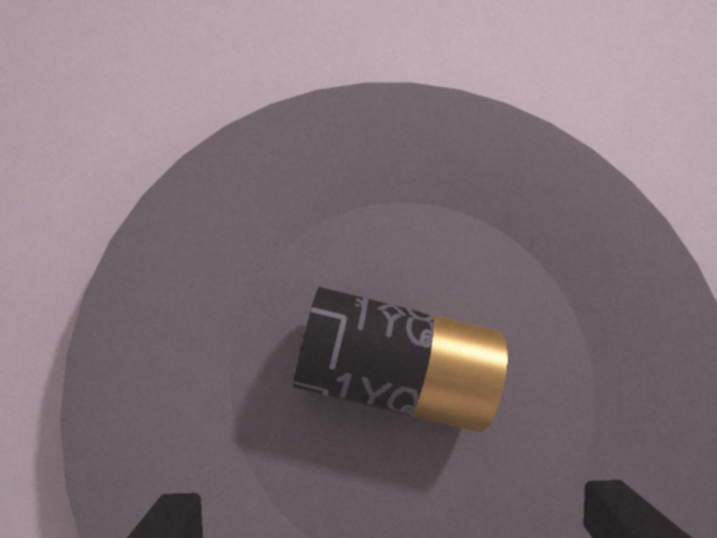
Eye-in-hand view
Question: which is deeper the point at column 608, row 192 or the battery @ column 402, row 360
Return JSON.
Answer: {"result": "point at column 608, row 192"}

Question: The plate @ column 411, row 239 is it farther from camera than the point at column 140, row 494? Return JSON.
Answer: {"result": true}

Question: Looking at this photo, what's the depth of the point at column 52, row 200? I need it in cm. Return JSON.
Answer: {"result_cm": 19.9}

Question: Can you tell me which is farther away, the point at column 568, row 158 or the point at column 506, row 17? Return JSON.
Answer: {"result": "point at column 506, row 17"}

Question: What is the Euclidean distance between the battery @ column 402, row 360 and the plate @ column 411, row 239? I need it in cm. Return JSON.
Answer: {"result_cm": 6.3}

Question: For this photo, is the point at column 269, row 470 or the point at column 555, row 185 closer to the camera? Return JSON.
Answer: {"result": "point at column 269, row 470"}

Question: The point at column 506, row 17 from the point at column 568, row 158, distance? I need it in cm. Return JSON.
Answer: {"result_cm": 8.9}

